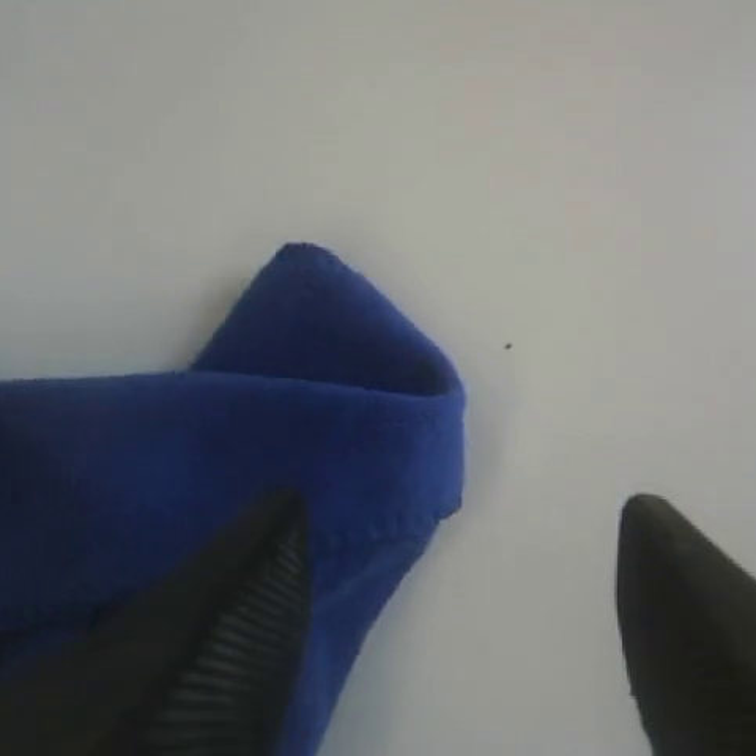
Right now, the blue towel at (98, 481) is 9.6 centimeters from the gripper tips.
